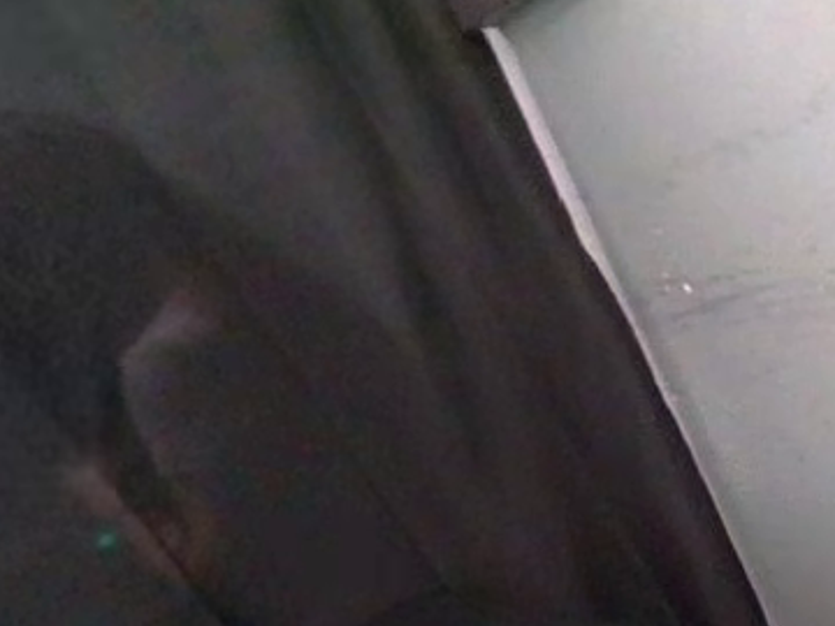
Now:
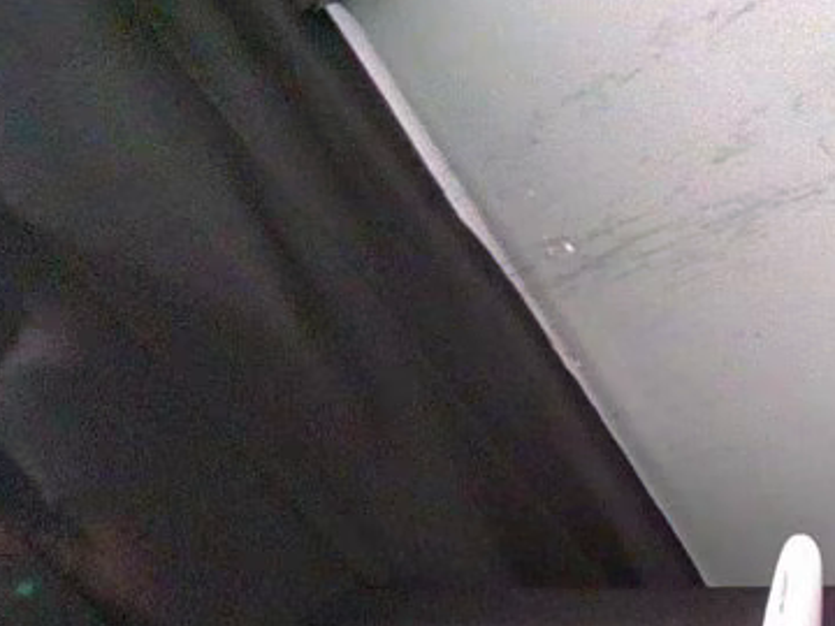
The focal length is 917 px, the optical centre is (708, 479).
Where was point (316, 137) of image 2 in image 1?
[458, 154]
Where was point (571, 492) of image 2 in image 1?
[653, 524]
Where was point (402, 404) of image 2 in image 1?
[502, 419]
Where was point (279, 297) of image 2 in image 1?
[401, 303]
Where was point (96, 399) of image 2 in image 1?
[219, 382]
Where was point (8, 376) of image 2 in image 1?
[143, 352]
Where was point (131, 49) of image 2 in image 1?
[299, 55]
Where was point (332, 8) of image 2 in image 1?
[491, 33]
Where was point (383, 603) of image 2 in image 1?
[464, 614]
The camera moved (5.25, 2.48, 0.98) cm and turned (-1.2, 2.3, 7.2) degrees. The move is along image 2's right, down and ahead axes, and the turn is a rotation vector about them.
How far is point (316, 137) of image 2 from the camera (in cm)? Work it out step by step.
Same point in image 1: (458, 154)
Lens distortion: small
With the camera's turn undone = (458, 154) rotated by (1.2, -2.3, -7.2) degrees = (375, 165)
Parallax in x = 375 − 316 = 59 px
Pixels from centre = 375 − 708 = -333 px
Depth = (focal length × move right − pixels from centre × move ahead) / parallax = (917 × 5.25 − (-333) × 0.98) / 59 = (4814.25 − (-326.34)) / 59 = 5140.59 / 59 = 87.1 cm
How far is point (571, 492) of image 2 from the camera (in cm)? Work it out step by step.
Same point in image 1: (653, 524)
Lens distortion: small
With the camera's turn undone = (653, 524) rotated by (1.2, -2.3, -7.2) degrees = (621, 514)
Parallax in x = 621 − 571 = 50 px
Pixels from centre = 621 − 708 = -87 px
Depth = (focal length × move right − pixels from centre × move ahead) / parallax = (917 × 5.25 − (-87) × 0.98) / 50 = (4814.25 − (-85.26)) / 50 = 4899.51 / 50 = 98.0 cm
